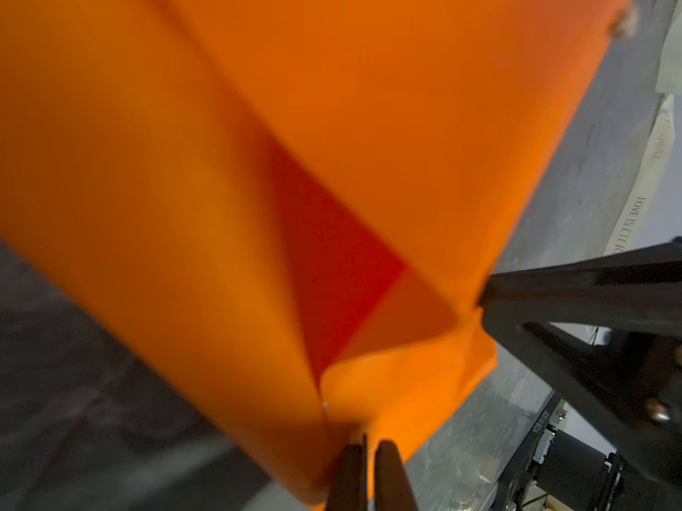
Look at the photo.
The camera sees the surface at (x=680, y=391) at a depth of 11.3 centimetres.
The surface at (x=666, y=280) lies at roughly 13.1 centimetres from the camera.
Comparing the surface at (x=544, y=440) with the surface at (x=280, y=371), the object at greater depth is the surface at (x=544, y=440).
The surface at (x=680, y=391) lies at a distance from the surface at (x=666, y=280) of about 3.9 centimetres.
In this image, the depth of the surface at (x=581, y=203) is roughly 26.0 centimetres.
